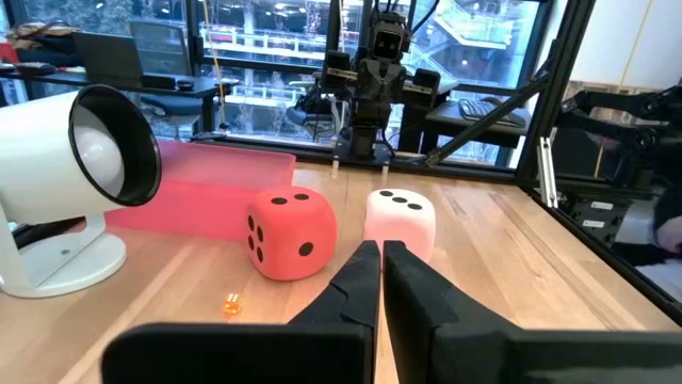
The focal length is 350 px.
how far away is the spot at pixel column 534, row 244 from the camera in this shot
Roughly 0.437m.

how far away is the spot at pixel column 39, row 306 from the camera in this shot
Roughly 0.274m.

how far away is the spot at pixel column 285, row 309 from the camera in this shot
Roughly 0.300m.

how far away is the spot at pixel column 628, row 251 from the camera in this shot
Roughly 0.460m.

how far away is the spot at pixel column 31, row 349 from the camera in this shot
Roughly 0.242m.

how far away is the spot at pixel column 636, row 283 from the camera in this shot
Roughly 0.387m.

